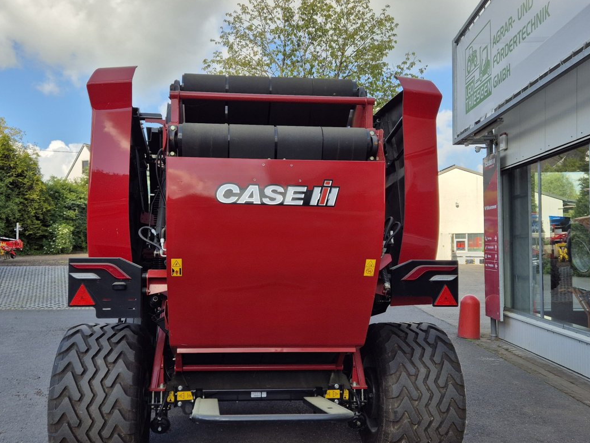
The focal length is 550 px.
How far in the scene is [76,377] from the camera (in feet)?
10.8

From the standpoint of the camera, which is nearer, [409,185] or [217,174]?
[217,174]

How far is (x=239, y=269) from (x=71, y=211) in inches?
1005

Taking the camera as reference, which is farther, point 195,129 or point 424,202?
point 424,202

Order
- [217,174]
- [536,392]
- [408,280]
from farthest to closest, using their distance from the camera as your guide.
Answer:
[536,392] → [408,280] → [217,174]

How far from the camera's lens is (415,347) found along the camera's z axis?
3.71 meters

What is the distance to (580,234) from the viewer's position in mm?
6972

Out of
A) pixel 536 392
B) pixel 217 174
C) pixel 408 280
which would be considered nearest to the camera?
pixel 217 174

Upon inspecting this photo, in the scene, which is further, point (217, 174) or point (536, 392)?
point (536, 392)

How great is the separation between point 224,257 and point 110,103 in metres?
1.26

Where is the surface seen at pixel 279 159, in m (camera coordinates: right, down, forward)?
(-0.08, -0.33, 2.95)

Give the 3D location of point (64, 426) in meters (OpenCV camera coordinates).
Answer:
(-1.38, 1.23, 3.20)

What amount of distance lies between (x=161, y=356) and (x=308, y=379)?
3.31 ft

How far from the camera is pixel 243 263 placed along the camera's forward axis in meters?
3.03

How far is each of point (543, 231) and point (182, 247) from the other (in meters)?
6.30

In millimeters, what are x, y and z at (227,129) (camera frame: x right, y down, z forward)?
(-370, -496, 3002)

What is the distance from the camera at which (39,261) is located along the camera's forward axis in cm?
1962

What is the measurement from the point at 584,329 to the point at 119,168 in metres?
5.74

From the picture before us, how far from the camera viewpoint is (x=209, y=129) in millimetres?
2991

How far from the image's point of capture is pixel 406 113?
3.65 meters

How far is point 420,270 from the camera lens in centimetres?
358

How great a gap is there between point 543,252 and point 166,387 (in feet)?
19.8

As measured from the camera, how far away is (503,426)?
4.64 meters
